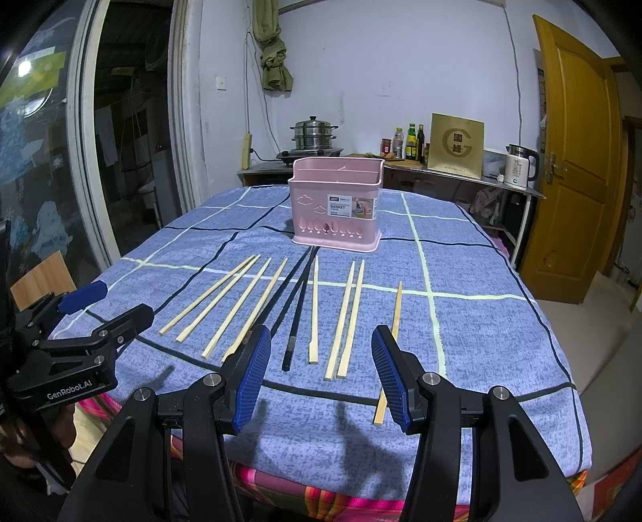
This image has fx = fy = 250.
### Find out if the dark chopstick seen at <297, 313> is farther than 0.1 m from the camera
Yes.

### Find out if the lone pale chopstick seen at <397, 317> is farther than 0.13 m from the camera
Yes.

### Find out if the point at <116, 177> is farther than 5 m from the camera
No.

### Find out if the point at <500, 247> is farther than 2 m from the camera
No.

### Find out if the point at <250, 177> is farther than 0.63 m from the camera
Yes.

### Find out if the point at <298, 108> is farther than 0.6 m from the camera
Yes.

